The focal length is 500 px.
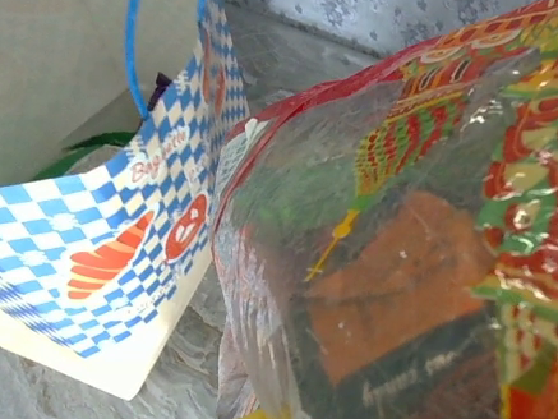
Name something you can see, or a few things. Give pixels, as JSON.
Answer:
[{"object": "red packet", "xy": [493, 226]}]

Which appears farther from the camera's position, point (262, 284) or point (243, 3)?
point (243, 3)

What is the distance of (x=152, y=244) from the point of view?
12.36 inches

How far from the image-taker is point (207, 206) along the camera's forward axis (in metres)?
0.364

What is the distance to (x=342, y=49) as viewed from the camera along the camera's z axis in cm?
68.1

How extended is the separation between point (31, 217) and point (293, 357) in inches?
8.68

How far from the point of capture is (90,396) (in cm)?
44.7

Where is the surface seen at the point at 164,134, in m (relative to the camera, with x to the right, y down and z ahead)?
(-0.058, -0.038, 0.265)

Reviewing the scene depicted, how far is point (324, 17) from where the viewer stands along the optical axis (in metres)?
0.693

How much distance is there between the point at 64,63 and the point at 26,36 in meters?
0.043

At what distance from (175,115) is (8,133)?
0.871 feet

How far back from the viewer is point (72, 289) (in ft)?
0.981

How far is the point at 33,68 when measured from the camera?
1.511ft

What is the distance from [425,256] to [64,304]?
0.967ft

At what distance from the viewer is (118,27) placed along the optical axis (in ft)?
1.594

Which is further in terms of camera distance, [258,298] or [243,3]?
[243,3]

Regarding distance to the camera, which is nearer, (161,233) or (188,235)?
(161,233)

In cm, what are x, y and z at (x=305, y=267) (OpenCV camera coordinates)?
(0.4, 0.9, 7.3)
